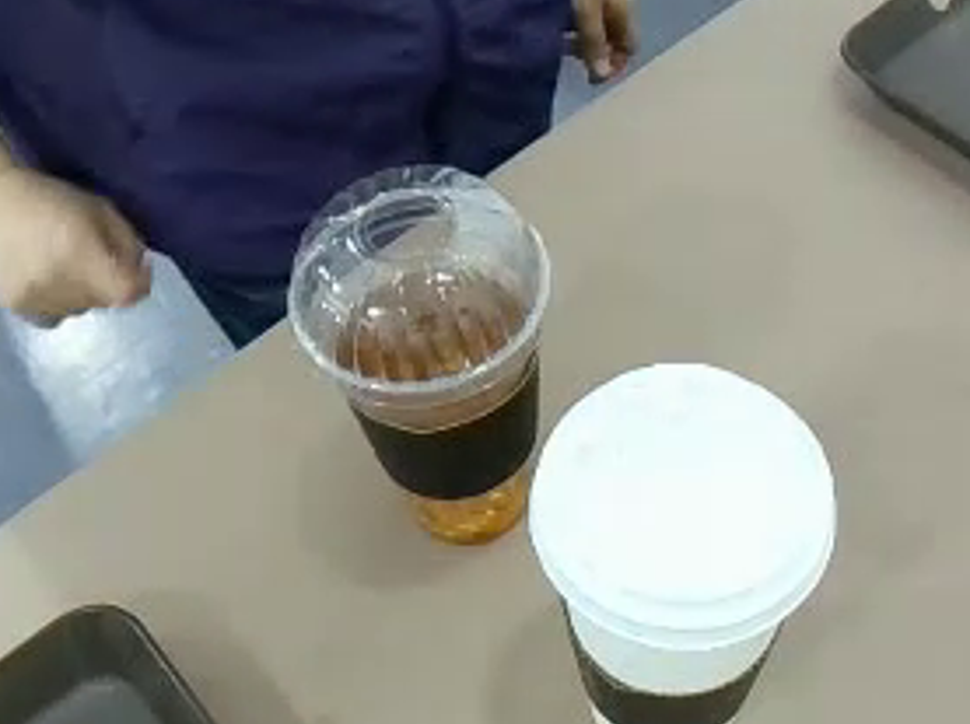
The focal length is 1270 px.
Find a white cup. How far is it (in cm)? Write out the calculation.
Location: (681, 501)
Endpoints: (536, 472), (783, 625)
Span in the image = √((783 - 536)² + (625 - 472)²) = 291 px
True span ≈ 8.4 cm
Distance from the camera = focal length · true span / span in the image = 1270 · 8.4 / 291 = 36.7 cm
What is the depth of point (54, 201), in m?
0.666
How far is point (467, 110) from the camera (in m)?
0.711
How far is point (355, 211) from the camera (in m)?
0.416
